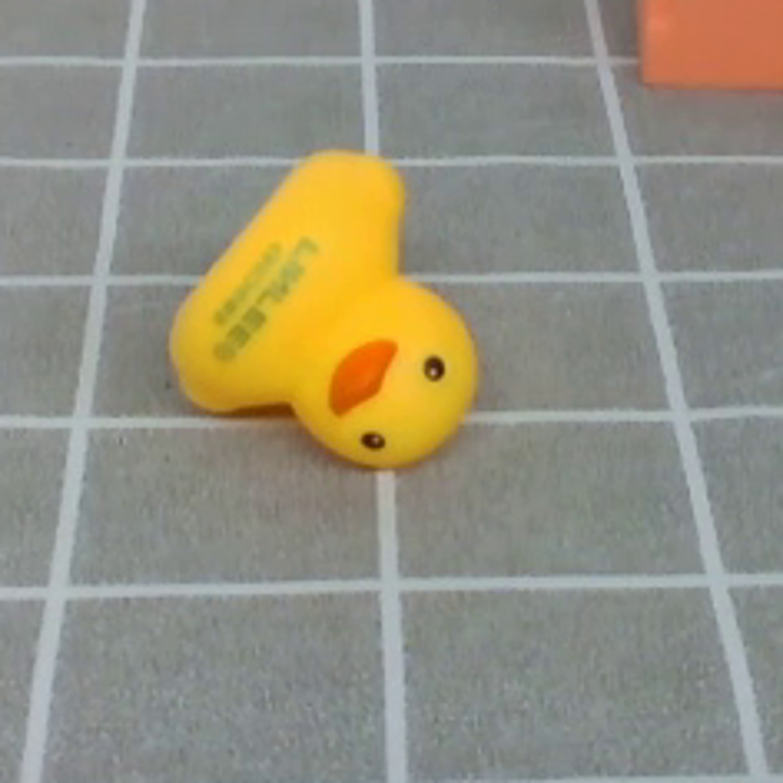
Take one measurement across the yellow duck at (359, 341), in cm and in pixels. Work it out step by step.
Real span ~ 4.5 cm
Edges: (235, 238), (459, 425)
Span in pixels = sqrt((459 - 235)**2 + (425 - 238)**2) = 292 px
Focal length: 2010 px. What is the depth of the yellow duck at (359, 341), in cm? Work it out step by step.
Depth = focal length * real span / span in pixels = 2010 * 4.5 / 292 = 31.0 cm
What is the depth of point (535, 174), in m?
0.387
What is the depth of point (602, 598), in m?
0.299
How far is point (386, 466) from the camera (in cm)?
31.9
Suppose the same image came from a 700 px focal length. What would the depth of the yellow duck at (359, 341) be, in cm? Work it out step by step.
Depth = focal length * real span / span in pixels = 700 * 4.5 / 292 = 10.8 cm
